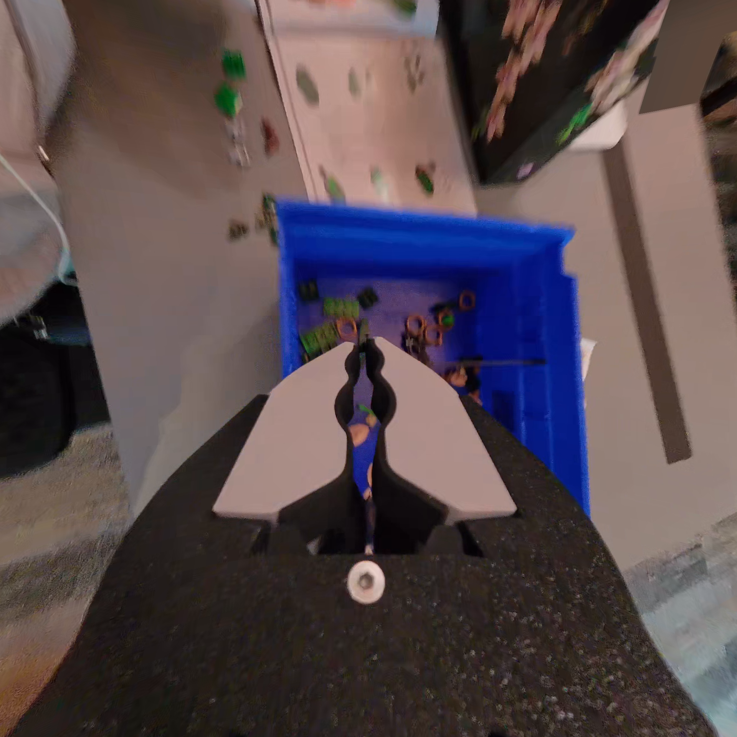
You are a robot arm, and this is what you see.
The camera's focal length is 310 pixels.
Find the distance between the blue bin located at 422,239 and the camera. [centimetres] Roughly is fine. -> 22cm
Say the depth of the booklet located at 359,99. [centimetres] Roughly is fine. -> 30cm
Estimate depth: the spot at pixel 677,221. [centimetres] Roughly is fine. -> 41cm
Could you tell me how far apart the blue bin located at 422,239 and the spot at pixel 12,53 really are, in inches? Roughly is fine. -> 11in
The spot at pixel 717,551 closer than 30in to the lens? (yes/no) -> no
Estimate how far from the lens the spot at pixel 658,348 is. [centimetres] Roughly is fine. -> 40cm
